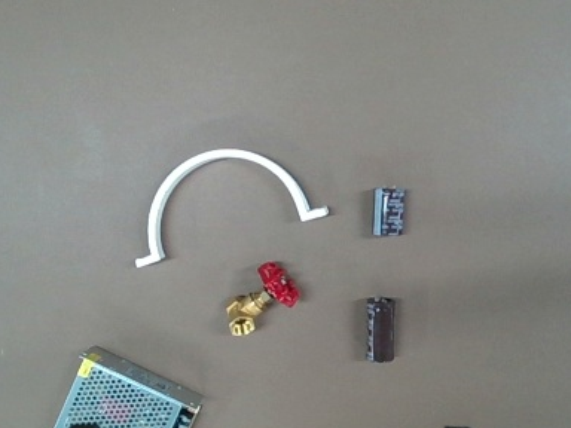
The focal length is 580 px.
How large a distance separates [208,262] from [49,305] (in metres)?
0.177

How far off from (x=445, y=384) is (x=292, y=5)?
0.421 metres

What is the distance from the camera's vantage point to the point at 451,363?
592 mm

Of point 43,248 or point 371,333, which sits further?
point 43,248

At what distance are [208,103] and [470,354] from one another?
375 mm

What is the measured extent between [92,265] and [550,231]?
476mm

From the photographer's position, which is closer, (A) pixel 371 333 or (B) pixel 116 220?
(A) pixel 371 333

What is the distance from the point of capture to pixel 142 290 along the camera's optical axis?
1.995 ft

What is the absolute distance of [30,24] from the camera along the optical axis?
602 millimetres

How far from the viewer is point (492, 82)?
57.7cm

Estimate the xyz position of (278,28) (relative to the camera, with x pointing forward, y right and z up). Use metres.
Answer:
(0.587, -0.006, 0.185)

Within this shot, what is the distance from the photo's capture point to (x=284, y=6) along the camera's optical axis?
0.586 meters

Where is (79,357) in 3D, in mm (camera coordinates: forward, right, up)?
(618, -220, -154)

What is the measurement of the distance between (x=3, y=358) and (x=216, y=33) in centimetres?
41.1

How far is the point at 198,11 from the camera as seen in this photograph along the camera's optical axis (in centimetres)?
59.1

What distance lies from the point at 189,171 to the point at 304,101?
0.136 meters

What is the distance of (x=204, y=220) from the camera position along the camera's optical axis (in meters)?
0.601

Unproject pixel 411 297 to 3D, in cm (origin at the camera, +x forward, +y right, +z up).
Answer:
(59.2, 13.1, -8.8)

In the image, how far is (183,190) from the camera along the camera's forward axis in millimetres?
601

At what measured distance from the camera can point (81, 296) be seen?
61.2cm
